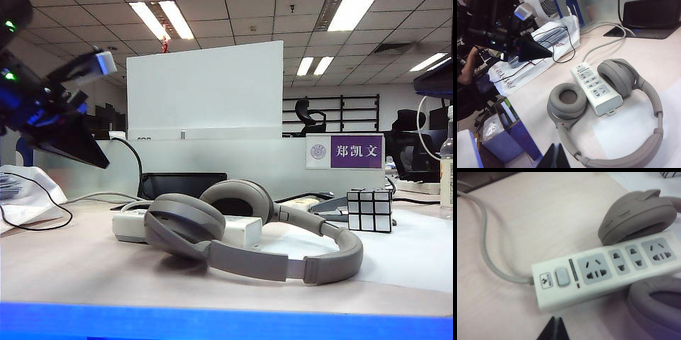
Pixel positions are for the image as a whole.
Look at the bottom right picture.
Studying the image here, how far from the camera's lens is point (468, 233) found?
24.5cm

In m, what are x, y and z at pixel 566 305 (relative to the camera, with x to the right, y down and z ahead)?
(-0.006, 0.060, 0.192)

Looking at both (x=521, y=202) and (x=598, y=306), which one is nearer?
(x=598, y=306)

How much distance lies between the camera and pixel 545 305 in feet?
0.553

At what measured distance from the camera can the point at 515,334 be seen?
18.5cm

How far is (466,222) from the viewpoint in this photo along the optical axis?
0.834 feet

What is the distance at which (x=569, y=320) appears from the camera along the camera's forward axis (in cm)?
19.3

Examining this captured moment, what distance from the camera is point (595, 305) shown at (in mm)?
202

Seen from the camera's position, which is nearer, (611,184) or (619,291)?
(619,291)

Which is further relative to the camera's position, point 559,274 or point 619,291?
point 619,291

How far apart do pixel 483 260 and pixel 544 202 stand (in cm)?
13.8

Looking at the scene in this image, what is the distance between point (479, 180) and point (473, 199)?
0.051 meters

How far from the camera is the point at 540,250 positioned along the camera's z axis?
0.776 feet

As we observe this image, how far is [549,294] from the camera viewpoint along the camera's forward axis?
17.1 centimetres

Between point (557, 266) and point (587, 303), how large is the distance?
0.063m

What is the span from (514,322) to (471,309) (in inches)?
2.23

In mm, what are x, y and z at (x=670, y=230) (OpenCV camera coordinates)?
(132, -35, 215)
